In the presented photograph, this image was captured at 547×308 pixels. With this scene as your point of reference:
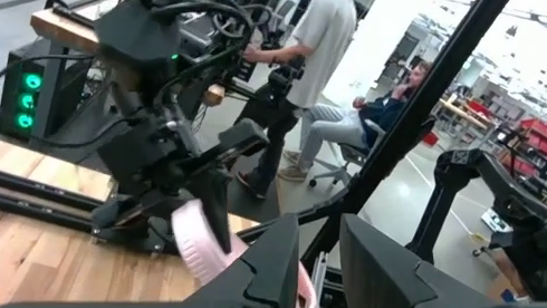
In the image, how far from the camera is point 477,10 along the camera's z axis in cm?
53.2

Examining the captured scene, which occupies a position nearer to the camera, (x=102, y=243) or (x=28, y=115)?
(x=102, y=243)

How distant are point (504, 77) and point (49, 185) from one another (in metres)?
5.336

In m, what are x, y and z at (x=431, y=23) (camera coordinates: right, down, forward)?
(2.119, -1.742, 4.789)

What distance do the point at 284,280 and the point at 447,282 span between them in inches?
1.17

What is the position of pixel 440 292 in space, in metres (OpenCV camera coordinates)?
(0.028, 0.024, 0.059)

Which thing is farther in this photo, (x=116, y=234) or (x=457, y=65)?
(x=116, y=234)

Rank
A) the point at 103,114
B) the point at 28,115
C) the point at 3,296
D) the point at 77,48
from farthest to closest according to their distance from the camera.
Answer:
1. the point at 103,114
2. the point at 28,115
3. the point at 77,48
4. the point at 3,296

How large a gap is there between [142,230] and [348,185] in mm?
403

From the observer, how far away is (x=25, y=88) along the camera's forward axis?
200.4 centimetres

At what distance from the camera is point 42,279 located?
1.830ft

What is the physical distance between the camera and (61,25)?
61.62 inches

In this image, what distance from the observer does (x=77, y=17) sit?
5.554 feet

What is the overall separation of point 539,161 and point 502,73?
5.112 ft

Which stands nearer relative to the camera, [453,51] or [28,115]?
[453,51]

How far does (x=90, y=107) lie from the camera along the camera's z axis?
2.427 metres

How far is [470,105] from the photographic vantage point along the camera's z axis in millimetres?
4854

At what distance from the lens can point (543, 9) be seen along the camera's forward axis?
168.44 inches

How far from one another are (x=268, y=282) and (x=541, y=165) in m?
4.492

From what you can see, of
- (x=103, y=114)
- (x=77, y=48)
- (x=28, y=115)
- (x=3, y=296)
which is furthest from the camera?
(x=103, y=114)

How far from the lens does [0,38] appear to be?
10.352 ft

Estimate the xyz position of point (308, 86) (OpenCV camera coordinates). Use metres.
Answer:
(0.216, -0.408, 2.205)
